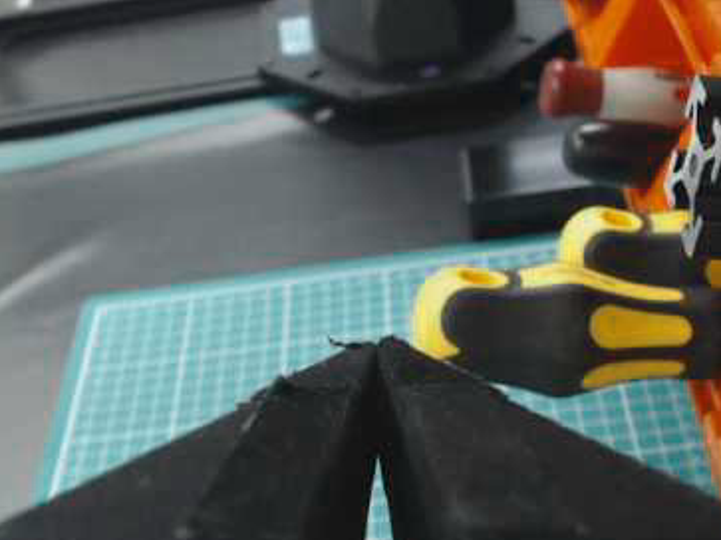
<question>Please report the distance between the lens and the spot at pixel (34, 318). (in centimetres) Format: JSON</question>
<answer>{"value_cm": 64.7}</answer>
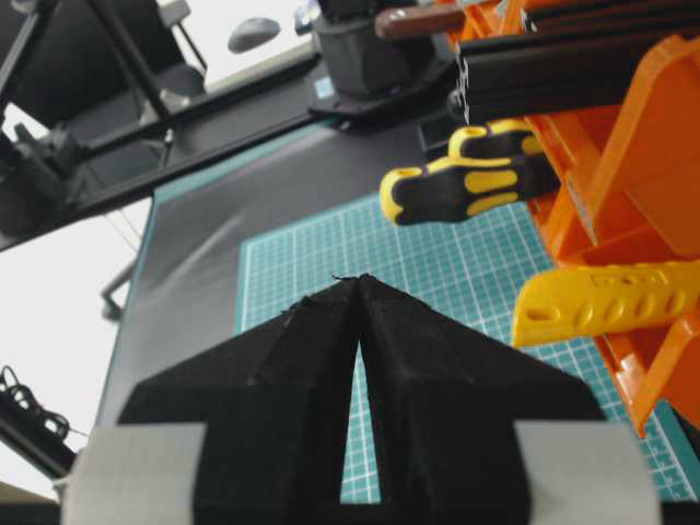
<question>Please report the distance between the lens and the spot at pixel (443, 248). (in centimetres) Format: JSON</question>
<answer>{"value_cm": 58.3}</answer>
